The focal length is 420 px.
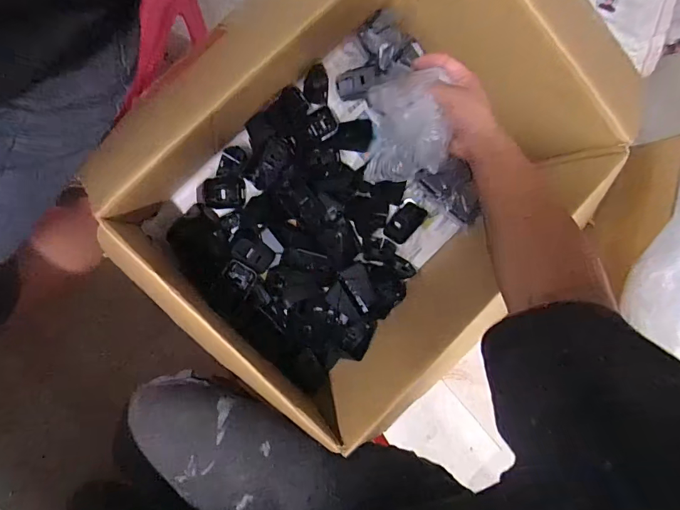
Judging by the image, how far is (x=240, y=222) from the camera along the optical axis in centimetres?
62.5

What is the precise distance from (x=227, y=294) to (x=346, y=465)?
10.90 inches

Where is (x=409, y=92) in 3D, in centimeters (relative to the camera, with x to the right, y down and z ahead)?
(7.8, -18.6, 48.7)

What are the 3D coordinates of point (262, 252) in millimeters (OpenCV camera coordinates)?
(-117, -4, 615)

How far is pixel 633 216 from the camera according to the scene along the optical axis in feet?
2.203

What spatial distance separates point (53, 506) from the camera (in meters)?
0.911

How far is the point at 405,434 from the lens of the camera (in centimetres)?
62.5

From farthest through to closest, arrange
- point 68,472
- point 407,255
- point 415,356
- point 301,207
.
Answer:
point 68,472, point 407,255, point 301,207, point 415,356

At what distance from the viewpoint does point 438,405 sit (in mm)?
607

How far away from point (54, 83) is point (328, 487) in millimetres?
526

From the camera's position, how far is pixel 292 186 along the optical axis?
0.613 meters

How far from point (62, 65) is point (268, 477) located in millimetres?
480

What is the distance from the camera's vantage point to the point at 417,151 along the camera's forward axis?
515 mm

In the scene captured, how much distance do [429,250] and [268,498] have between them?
1.478ft

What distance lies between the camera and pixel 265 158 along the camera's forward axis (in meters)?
0.599

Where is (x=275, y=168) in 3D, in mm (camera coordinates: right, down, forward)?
(-95, -127, 603)

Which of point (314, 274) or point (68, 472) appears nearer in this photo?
point (314, 274)

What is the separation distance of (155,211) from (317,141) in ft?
0.843

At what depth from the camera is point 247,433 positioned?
0.485 meters

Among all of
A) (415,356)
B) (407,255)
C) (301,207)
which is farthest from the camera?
(407,255)

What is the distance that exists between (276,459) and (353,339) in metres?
0.212

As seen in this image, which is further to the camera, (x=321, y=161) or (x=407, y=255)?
(x=407, y=255)
